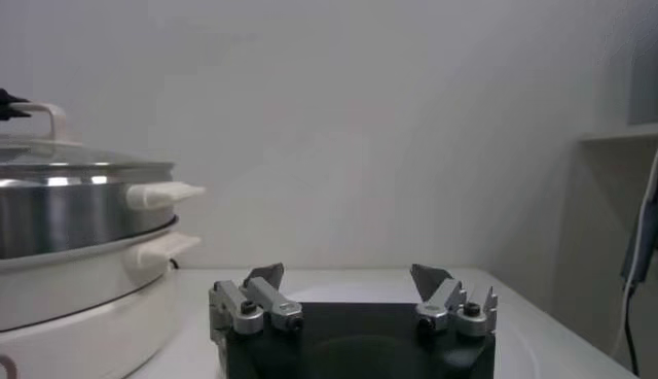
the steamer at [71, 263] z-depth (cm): 28.8
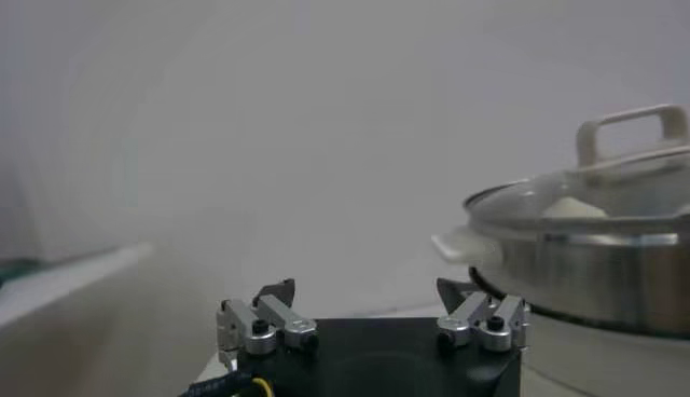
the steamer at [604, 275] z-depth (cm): 21.8
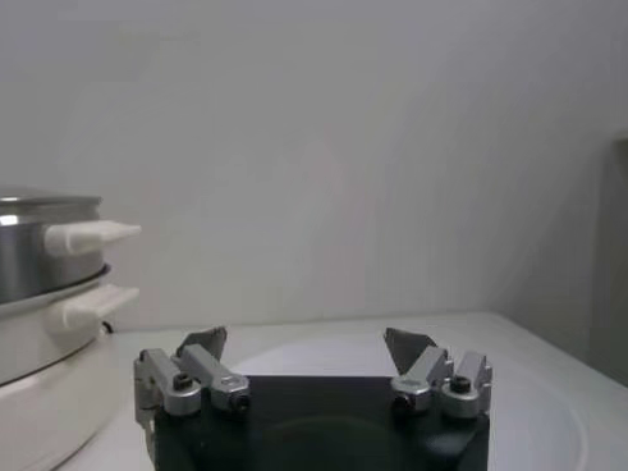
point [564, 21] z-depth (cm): 67.0
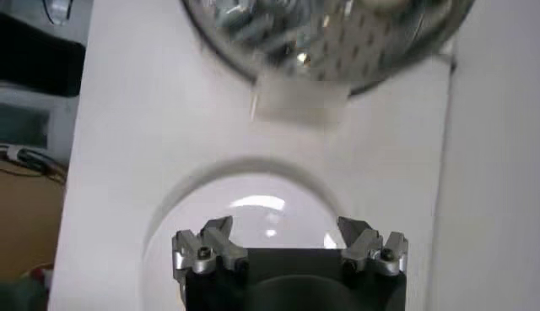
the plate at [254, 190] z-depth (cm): 41.5
